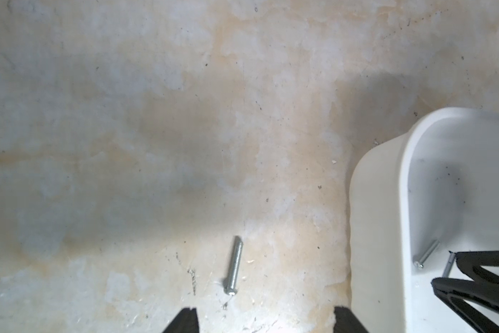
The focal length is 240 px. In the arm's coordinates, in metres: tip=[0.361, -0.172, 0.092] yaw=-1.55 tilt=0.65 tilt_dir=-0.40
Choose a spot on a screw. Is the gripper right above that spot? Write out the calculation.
Screw: pixel (231, 281)
Where the gripper would land: (240, 273)
Error right in the picture ~ -0.006 m
Error up in the picture ~ -0.005 m
Picture right, in the arm's axes = (cos(yaw), sin(yaw)) = (cos(-1.55), sin(-1.55)) = (0.021, -1.000)
Picture up, in the arm's axes = (-sin(yaw), cos(yaw)) = (1.000, 0.021)
Move = error right * picture right + error up * picture up = -0.006 * (0.021, -1.000) + (-0.005) * (1.000, 0.021) = (-0.005, 0.006) m
Goal = tip + move = (0.361, -0.172) + (-0.005, 0.006) = (0.356, -0.166) m
Length of the move = sqrt((-0.005)**2 + 0.006**2) = 0.008 m
Lined up (within 0.02 m)? 0.008 < 0.02, so yes
